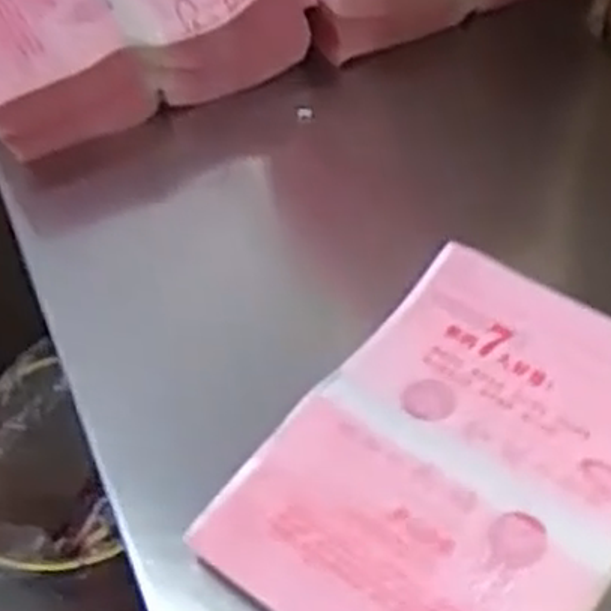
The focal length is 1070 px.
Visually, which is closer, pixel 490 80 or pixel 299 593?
pixel 299 593

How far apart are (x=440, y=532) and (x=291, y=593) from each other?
5.4 cm

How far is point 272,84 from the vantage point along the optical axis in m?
0.532

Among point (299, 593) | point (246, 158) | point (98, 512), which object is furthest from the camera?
point (98, 512)

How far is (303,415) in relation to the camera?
390 millimetres

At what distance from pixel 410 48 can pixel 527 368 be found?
0.223m

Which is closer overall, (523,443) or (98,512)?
(523,443)

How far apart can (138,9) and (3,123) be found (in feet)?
0.274

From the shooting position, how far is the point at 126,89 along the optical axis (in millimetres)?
507

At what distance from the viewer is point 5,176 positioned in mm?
519

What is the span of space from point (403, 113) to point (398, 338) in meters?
0.186

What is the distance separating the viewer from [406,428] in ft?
1.278

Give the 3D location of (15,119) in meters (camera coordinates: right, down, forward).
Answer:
(-0.130, -0.084, 0.490)

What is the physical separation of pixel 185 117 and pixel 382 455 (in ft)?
0.754

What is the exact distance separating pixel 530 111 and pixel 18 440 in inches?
24.81

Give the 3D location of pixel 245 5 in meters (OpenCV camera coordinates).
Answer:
(-0.028, -0.140, 0.502)

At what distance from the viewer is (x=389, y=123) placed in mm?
558

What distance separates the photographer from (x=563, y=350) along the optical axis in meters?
0.399

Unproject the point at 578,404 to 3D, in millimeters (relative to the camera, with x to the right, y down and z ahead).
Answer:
(100, 36, 388)

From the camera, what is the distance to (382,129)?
559 mm

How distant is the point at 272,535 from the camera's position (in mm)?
370

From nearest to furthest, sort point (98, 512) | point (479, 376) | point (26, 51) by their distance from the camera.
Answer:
point (479, 376) → point (26, 51) → point (98, 512)

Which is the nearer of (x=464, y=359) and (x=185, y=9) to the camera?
(x=464, y=359)
